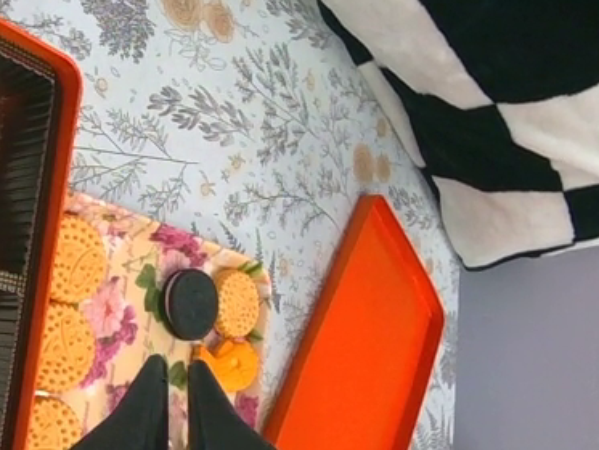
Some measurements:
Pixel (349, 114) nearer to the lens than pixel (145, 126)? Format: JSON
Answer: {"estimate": false}
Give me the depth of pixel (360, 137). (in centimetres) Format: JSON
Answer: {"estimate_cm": 67.3}
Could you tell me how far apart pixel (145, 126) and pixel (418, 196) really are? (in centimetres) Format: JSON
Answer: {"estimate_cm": 40.5}
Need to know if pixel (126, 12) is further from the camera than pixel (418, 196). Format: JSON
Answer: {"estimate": false}
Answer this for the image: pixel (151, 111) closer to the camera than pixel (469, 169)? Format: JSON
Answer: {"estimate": true}
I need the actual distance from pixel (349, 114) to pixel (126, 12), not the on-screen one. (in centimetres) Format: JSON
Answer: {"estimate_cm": 27.6}
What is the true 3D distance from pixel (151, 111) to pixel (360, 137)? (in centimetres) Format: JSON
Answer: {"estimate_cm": 27.6}
